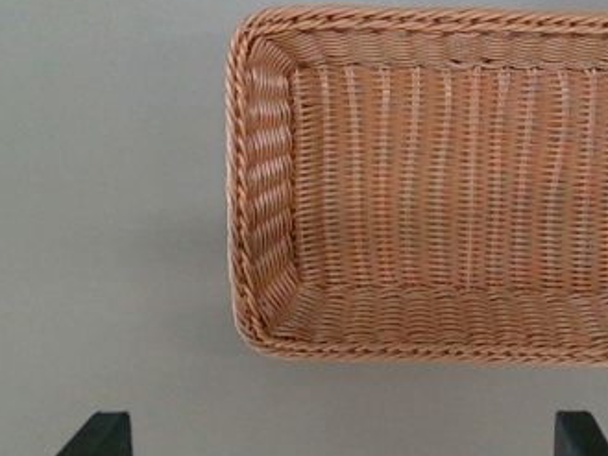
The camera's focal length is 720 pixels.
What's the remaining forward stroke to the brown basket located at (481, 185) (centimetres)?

38.1 centimetres

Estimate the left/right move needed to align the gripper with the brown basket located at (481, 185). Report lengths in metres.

right by 0.079 metres

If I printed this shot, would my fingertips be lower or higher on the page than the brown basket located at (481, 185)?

lower

